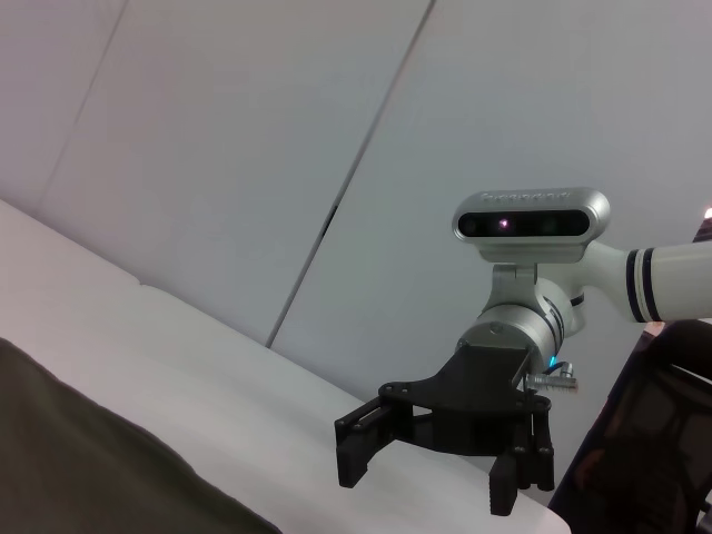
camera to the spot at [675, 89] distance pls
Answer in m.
about 0.773m
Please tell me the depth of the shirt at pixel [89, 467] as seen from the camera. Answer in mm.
about 412mm
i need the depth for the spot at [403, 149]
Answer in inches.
about 33.2in
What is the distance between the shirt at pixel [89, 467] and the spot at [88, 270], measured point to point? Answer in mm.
about 469mm
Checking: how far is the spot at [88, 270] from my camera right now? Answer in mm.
about 835mm
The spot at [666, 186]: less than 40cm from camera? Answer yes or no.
no
